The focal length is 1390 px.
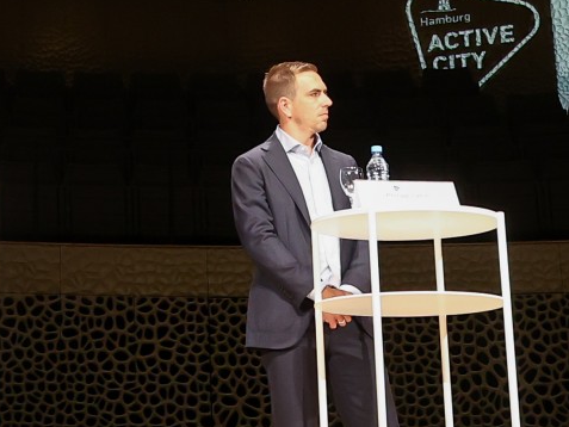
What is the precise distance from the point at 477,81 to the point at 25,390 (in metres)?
4.43

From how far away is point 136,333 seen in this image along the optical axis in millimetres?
7489

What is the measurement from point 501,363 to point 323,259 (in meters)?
4.18

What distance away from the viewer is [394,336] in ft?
24.3

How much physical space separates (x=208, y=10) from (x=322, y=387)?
26.2 ft

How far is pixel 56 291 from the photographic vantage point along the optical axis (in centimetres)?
746

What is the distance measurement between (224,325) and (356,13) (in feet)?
12.9

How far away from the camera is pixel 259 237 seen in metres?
3.37

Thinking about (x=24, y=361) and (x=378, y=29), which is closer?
(x=24, y=361)

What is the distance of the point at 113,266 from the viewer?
295 inches

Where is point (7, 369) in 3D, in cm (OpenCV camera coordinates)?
(-142, 80, 735)

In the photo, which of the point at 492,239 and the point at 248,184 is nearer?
the point at 248,184

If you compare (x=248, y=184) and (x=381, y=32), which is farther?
(x=381, y=32)

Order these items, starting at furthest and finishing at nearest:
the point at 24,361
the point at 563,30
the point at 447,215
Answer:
the point at 563,30 → the point at 24,361 → the point at 447,215

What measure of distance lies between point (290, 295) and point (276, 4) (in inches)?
304

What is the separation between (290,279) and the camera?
3298 mm

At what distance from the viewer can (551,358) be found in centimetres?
730

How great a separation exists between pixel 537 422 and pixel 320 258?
4.07 meters

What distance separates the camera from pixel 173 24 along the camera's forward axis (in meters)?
10.8

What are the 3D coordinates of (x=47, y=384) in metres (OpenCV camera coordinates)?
(-1.22, 0.88, 7.37)

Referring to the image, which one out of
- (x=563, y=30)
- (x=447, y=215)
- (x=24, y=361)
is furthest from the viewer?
(x=563, y=30)

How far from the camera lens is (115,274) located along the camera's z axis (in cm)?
751

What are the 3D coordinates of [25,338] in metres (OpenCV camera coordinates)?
(-1.34, 0.64, 7.40)
